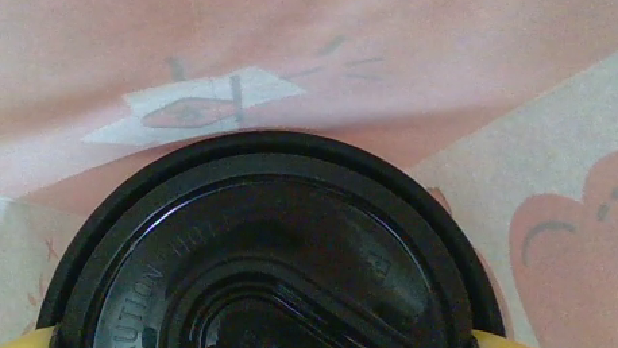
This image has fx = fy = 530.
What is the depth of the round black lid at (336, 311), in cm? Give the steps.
Real size ≈ 8.4 cm
Endpoints: (41, 311), (498, 311)
Apparent size = 498 - 41 = 457 px
Depth = focal length * real size / apparent size = 530 * 8.4 / 457 = 9.7 cm
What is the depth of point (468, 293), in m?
0.10
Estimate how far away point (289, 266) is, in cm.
9.1
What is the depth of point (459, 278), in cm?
9.3
